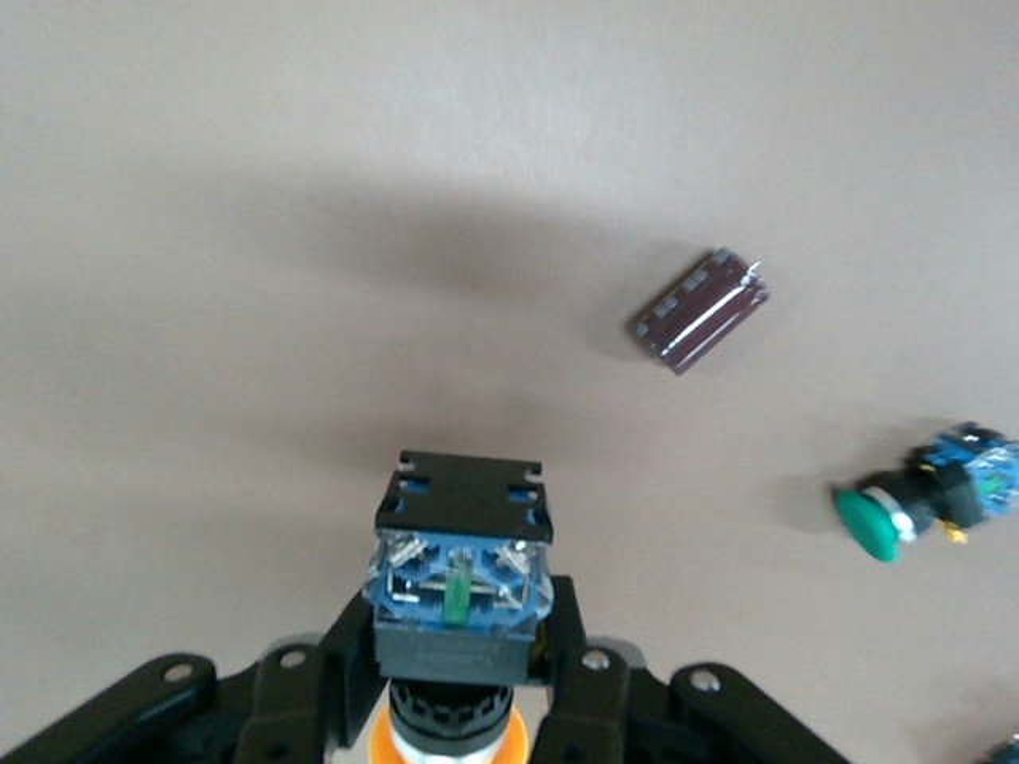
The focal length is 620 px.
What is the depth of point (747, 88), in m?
0.253
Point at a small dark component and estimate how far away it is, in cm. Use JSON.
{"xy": [702, 312], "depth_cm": 25.7}
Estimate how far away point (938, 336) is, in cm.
29.0
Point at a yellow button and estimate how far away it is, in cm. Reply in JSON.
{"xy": [460, 580], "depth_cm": 12.2}
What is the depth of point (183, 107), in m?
0.248
